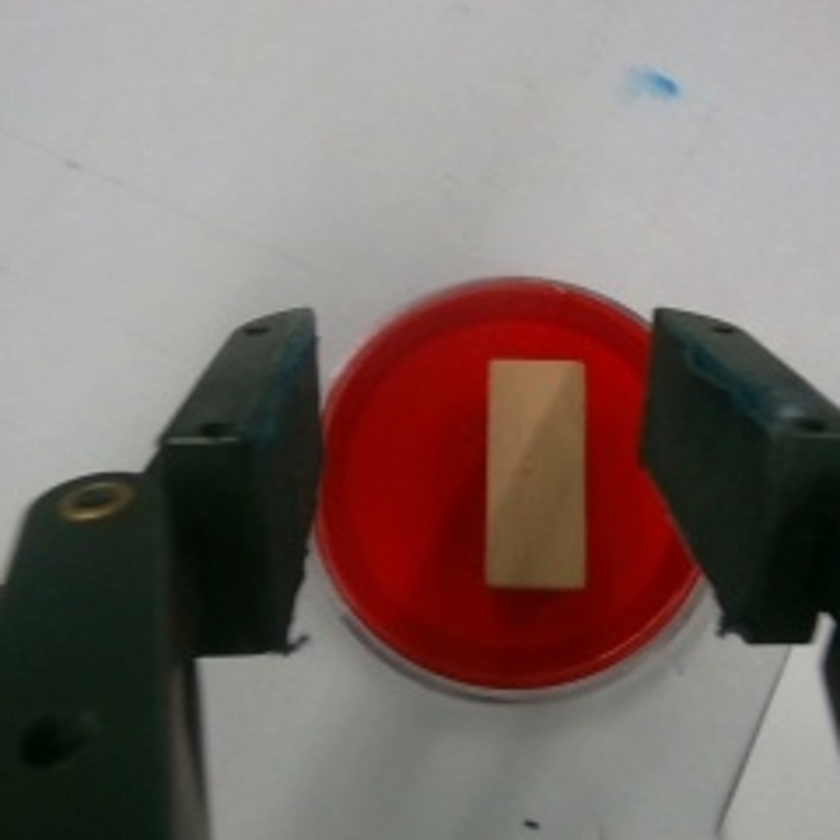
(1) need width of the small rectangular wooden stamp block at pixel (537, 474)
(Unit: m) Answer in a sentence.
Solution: Edge to edge, the small rectangular wooden stamp block at pixel (537, 474) spans 0.015 m.
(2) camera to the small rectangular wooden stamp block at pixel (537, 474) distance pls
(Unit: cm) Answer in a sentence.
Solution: From where the picture was taken, the small rectangular wooden stamp block at pixel (537, 474) is about 11.6 cm away.
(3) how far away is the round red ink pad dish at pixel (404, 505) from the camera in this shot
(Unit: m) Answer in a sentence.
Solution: The range from the camera to the round red ink pad dish at pixel (404, 505) is 0.141 m.
